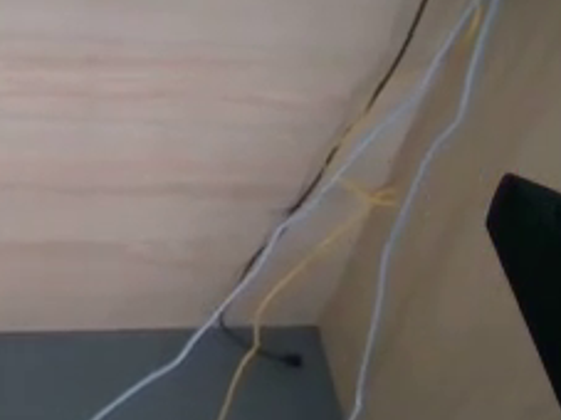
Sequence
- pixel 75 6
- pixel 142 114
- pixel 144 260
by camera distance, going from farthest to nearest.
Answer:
pixel 144 260, pixel 142 114, pixel 75 6

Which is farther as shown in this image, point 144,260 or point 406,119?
point 144,260

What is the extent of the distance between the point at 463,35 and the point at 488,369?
355mm

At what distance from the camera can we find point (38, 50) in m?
0.86

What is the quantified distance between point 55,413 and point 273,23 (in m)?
0.62

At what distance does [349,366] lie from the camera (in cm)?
123.8

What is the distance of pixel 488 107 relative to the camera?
932 millimetres

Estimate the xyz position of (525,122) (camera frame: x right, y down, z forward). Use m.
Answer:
(0.234, -0.085, 0.879)

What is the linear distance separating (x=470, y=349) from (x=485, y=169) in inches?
7.75

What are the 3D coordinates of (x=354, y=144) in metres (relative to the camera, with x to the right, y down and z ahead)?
(0.087, -0.079, 1.056)

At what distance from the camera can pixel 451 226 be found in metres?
1.00

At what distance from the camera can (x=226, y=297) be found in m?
1.25

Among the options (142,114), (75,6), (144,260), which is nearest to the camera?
(75,6)

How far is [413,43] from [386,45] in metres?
0.03

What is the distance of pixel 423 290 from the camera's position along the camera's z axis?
1051 millimetres

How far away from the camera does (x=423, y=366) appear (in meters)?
1.05

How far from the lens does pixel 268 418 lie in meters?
1.22

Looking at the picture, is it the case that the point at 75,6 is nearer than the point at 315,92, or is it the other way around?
the point at 75,6

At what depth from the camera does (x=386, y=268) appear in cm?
113.9

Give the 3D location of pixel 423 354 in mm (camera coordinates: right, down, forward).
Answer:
(168, 175, 1050)

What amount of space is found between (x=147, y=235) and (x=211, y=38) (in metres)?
0.32

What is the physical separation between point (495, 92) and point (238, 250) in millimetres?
418
